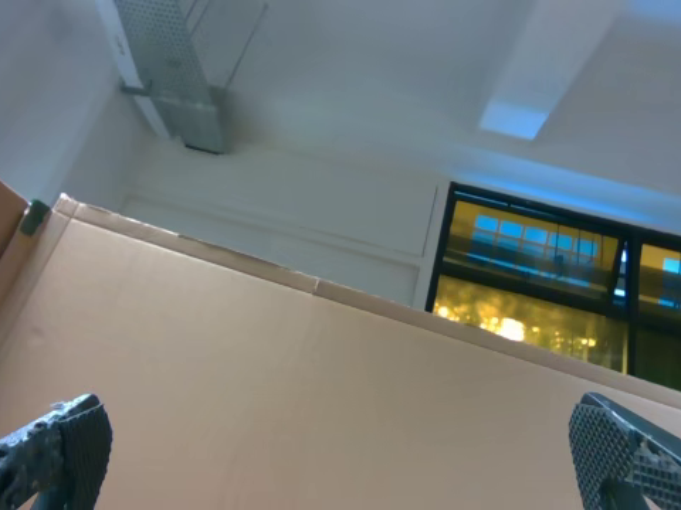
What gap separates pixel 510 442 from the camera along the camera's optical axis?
0.787 m

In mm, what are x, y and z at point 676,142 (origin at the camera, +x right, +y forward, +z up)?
(1613, 2169, 542)

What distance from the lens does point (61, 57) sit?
2440mm

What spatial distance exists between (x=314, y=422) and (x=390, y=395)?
0.458 feet

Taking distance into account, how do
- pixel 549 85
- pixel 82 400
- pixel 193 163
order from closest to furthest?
pixel 82 400 → pixel 549 85 → pixel 193 163

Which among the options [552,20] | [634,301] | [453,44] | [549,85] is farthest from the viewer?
[634,301]

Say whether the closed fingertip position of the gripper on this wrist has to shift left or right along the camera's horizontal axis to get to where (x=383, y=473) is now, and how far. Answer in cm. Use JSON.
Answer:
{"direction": "right", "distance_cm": 7.2}

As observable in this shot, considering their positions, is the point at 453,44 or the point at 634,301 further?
the point at 634,301

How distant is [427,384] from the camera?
81.1 cm

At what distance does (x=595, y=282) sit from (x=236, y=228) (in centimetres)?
203.7

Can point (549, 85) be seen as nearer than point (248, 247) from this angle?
Yes

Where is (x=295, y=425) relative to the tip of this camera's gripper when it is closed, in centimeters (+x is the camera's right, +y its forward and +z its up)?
(-7.5, 67.8, -25.4)

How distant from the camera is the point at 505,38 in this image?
2066 mm

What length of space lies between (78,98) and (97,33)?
38.0 cm

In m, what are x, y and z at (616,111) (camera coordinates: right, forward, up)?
(1.311, 2.151, 0.684)

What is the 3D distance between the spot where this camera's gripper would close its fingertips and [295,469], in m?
0.732

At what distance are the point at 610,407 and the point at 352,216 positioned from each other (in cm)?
258.2

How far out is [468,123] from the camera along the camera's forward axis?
2.418 meters

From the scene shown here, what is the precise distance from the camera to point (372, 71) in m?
2.419

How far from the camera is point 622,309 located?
2.414 meters

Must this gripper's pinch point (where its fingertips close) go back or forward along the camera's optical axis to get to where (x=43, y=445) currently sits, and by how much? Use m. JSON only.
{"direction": "back", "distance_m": 0.021}

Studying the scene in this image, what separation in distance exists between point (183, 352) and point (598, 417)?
0.796m

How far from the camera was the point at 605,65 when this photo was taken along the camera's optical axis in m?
2.027

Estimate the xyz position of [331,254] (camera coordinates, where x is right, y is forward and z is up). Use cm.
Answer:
(-5.1, 258.7, 0.4)

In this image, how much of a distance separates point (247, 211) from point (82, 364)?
1.974m

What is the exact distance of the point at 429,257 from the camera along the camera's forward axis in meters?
2.545

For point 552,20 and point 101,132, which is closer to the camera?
point 552,20
